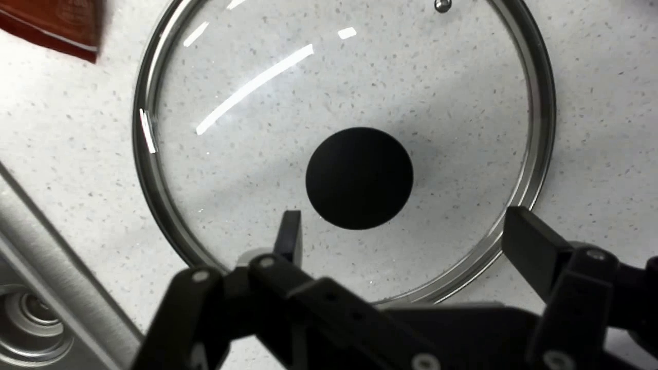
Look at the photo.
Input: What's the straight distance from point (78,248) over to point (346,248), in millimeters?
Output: Around 199 millimeters.
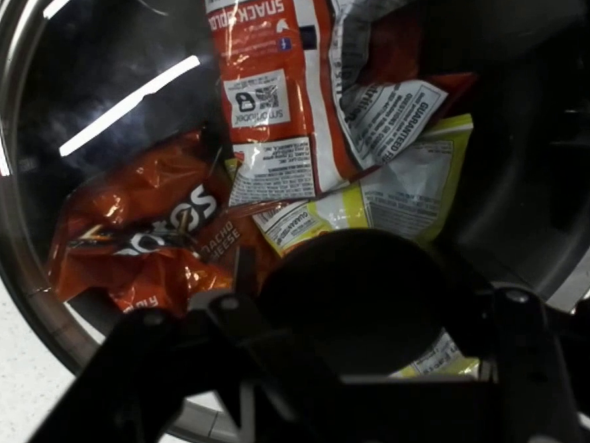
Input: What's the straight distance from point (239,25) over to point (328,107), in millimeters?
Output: Around 54 millimeters.
